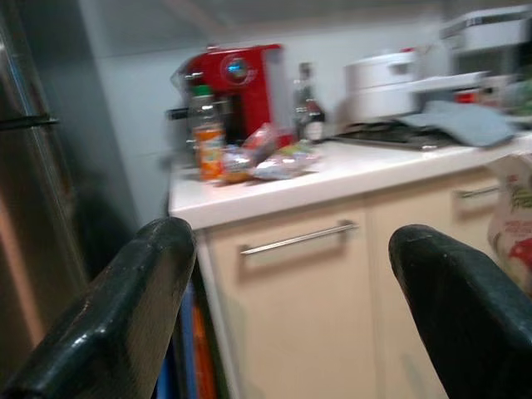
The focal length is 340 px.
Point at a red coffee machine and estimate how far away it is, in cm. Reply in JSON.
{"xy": [246, 78], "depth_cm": 81.4}
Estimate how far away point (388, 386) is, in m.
0.71
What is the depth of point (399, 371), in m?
0.71
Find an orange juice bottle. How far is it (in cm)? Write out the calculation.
Position in the image: (205, 122)
Edges: (194, 135), (223, 129)
Apparent size = sqrt((223 - 194)^2 + (135 - 129)^2) = 30 px
Actual size: about 6.0 cm
Distance = focal length * actual size / apparent size = 340 * 6.0 / 30 = 68.0 cm
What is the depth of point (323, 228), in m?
0.57
